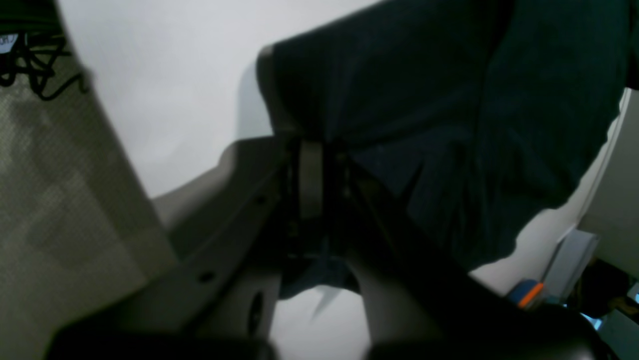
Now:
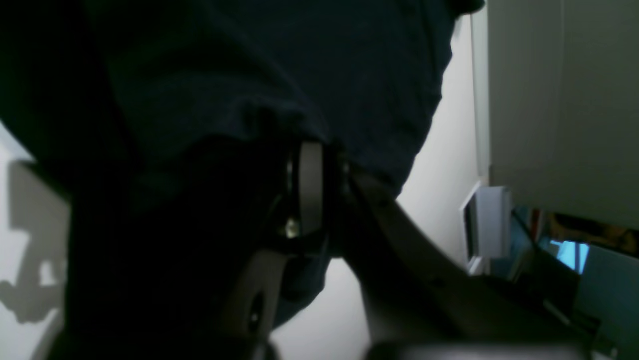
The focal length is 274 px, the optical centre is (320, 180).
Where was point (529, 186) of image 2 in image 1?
[614, 242]
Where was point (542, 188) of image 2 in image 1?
[627, 247]
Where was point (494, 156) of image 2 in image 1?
[593, 207]
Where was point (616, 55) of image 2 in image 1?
out of view
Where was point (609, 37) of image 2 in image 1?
out of view
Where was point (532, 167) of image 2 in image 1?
[625, 227]
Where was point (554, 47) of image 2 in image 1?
out of view
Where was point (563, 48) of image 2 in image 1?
out of view
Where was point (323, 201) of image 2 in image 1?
on the gripper
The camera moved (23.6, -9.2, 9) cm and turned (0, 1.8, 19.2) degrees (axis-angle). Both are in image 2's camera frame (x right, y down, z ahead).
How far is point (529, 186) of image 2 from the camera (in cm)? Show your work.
In image 1: (614, 242)
Lens distortion: too large to triangulate
Depth ≈ 51.5 cm
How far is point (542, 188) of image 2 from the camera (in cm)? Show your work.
In image 1: (627, 247)
Lens distortion: too large to triangulate
Depth ≈ 50.0 cm
